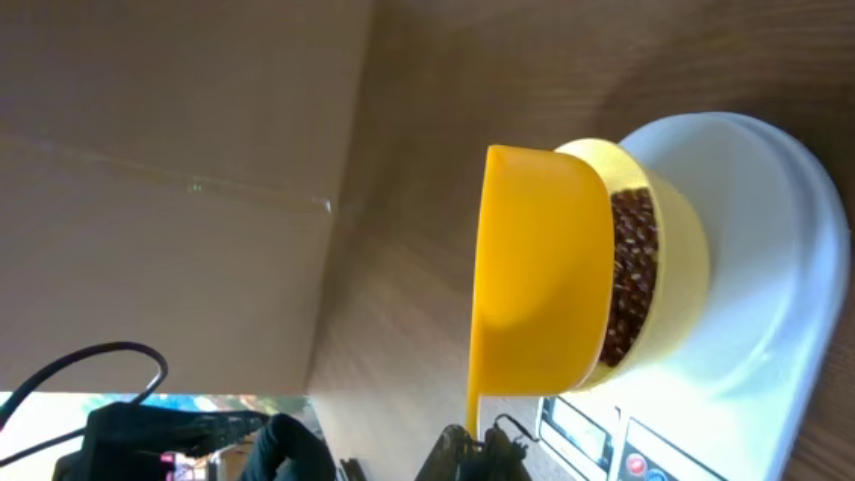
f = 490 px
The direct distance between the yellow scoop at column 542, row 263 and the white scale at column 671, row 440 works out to 0.18 metres.
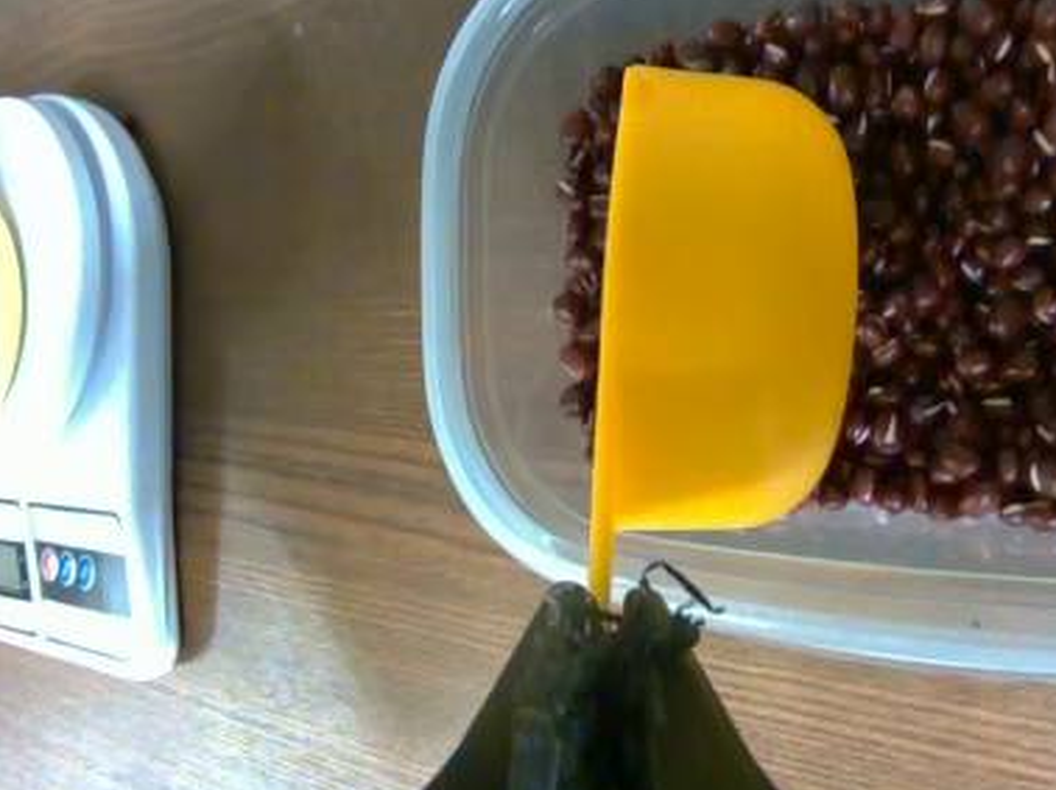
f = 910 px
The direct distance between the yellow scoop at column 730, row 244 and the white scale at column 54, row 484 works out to 0.34 metres.
